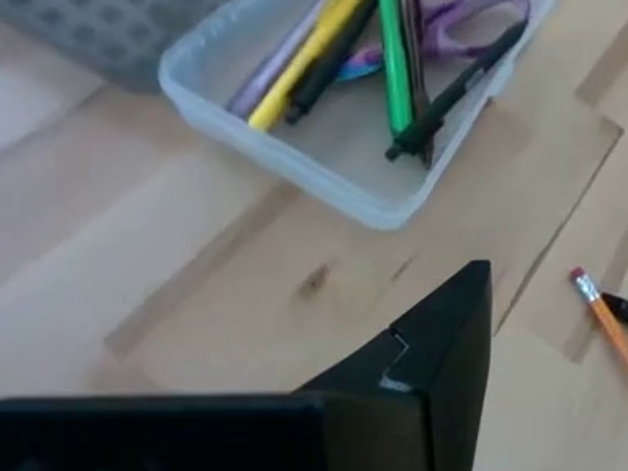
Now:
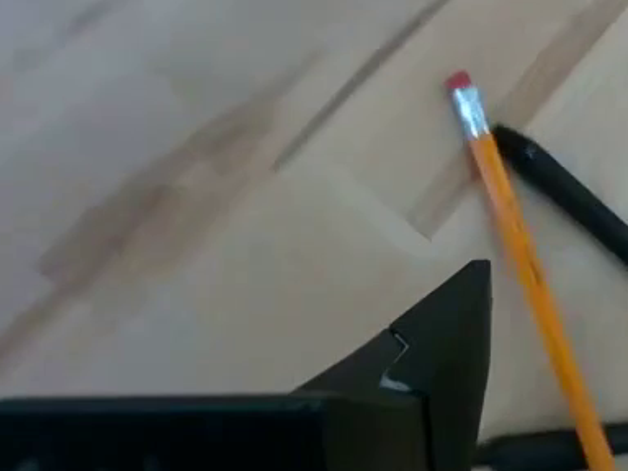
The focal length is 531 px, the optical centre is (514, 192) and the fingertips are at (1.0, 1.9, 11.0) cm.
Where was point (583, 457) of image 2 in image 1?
out of view
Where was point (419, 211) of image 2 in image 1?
[570, 348]
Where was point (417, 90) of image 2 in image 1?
[556, 283]
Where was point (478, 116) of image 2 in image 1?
[592, 289]
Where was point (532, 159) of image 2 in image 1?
[626, 309]
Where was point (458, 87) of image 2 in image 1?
[578, 276]
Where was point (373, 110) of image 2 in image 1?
[536, 296]
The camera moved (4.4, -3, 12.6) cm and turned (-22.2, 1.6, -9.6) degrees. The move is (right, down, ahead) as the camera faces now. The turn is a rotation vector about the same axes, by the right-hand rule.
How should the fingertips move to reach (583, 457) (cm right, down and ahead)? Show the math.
Match in image 1: out of view, so can't triangulate
Estimated depth ≈ 16.1 cm
Right of the camera = (x − centre x) × depth ÷ focal length = (583 − 514) × 16.1 ÷ 531 = 2.1 cm
Down from the camera = (y − centre y) × depth ÷ focal length = (457 − 192) × 16.1 ÷ 531 = 8.0 cm
From the fingertips = (right, down, depth) − fingertips = (2.1, 8.0, 16.1) − (1.0, 1.9, 11.0) = (1.1, 6.1, 5.1) cm
Is that point where the fingertips would close? no
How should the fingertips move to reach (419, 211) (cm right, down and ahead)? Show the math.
Match in image 1: (570, 348)
Lens distortion: small
With the camera's turn undone = (570, 348) rotated by (22.2, -1.6, 9.6) degrees = (544, 144)
Shift in x = 544 − 419 = 125 px
Pixels from centre = 544 − 514 = 30 px
Depth = (focal length × move right − pixels from centre × move ahead) ÷ shift = (531 × 4.4 − 30 × 12.6) ÷ 125 = (2336.4 − 378) ÷ 125 = 1958.4 ÷ 125 = 15.7 cm
Right of the camera = (x − centre x) × depth ÷ focal length = (419 − 514) × 15.7 ÷ 531 = -2.8 cm
Down from the camera = (y − centre y) × depth ÷ focal length = (211 − 192) × 15.7 ÷ 531 = 0.6 cm
From the fingertips = (right, down, depth) − fingertips = (-2.8, 0.6, 15.7) − (1.0, 1.9, 11.0) = (-3.8, -1.3, 4.7) cm
Is that point where the fingertips would close? no
